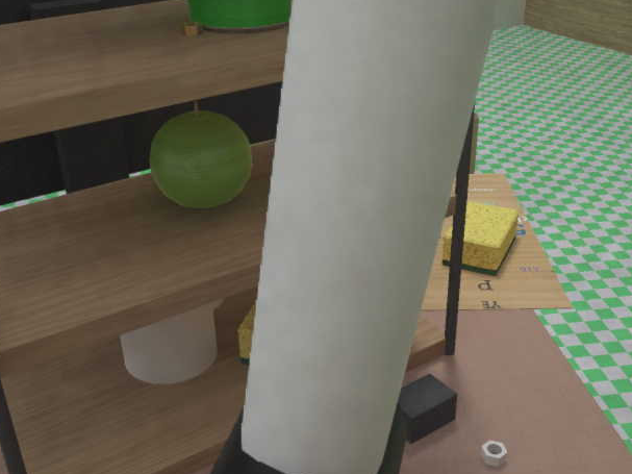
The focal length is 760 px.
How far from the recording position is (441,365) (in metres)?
0.65

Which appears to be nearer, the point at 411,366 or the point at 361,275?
the point at 361,275

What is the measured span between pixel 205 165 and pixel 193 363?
170 mm

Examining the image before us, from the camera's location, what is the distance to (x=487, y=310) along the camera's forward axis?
2.372ft

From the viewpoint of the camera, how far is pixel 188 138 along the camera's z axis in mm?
539

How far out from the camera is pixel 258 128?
31.76 inches

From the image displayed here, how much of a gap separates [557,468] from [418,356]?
0.478ft

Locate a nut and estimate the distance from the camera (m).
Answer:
(496,449), 0.561 m

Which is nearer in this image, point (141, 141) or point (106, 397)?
point (106, 397)

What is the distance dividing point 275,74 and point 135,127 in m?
0.31

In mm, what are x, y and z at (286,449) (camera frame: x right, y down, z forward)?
(-12, 86, 310)

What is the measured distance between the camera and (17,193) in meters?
0.70

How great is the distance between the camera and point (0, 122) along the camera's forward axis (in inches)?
14.93

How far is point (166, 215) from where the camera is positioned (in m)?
0.57

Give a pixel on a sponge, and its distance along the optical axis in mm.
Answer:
(484, 238), 772 mm

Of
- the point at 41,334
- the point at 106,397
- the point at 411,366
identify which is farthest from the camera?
the point at 411,366

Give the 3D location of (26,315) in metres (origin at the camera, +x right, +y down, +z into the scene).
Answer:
(-0.174, 0.047, 0.460)

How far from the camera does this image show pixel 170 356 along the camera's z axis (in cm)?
60.0

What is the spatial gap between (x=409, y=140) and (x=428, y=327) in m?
0.45

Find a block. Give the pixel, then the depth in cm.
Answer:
[426,406], 57.0 cm
